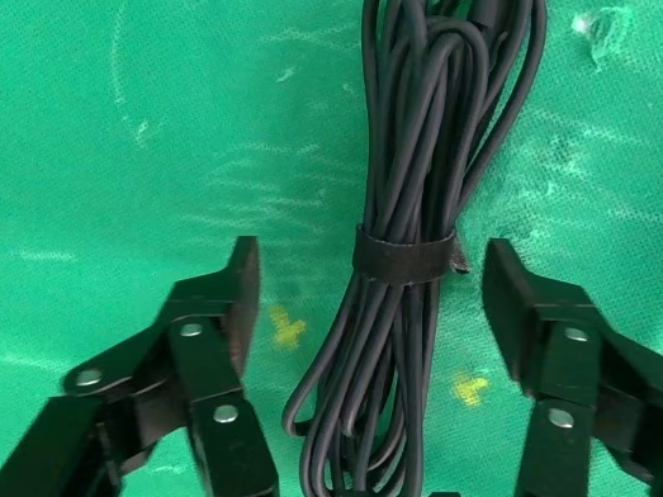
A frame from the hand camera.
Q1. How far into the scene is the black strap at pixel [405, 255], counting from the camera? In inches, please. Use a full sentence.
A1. The black strap at pixel [405, 255] is at a depth of 5.9 inches.

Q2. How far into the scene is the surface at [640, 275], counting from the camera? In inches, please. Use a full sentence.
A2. The surface at [640, 275] is at a depth of 6.6 inches.

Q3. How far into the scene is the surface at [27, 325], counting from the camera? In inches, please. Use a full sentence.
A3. The surface at [27, 325] is at a depth of 7.5 inches.

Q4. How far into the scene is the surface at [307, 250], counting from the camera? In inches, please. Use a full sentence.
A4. The surface at [307, 250] is at a depth of 6.9 inches.

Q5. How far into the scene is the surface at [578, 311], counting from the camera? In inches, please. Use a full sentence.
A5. The surface at [578, 311] is at a depth of 5.0 inches.

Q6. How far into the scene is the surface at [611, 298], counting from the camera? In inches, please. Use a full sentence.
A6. The surface at [611, 298] is at a depth of 6.7 inches.

